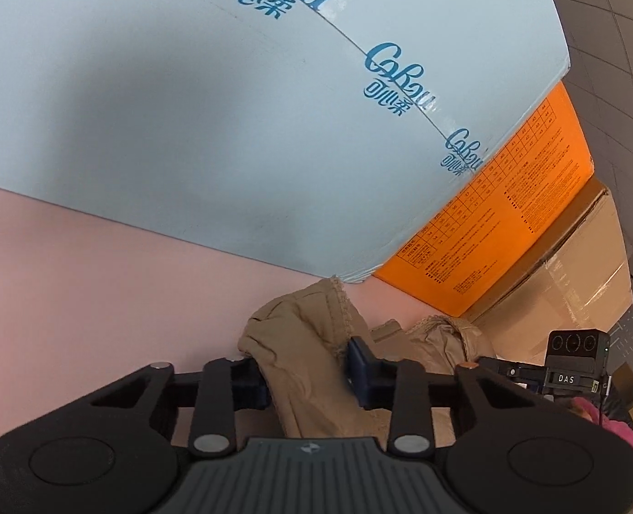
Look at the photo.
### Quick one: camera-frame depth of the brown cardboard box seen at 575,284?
approximately 16.6 in

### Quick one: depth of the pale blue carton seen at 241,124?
approximately 5.9 in

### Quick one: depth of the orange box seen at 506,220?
approximately 14.0 in

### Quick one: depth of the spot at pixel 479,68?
approximately 6.9 in

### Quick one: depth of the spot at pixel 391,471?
approximately 2.0 in

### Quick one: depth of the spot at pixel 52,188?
approximately 5.0 in

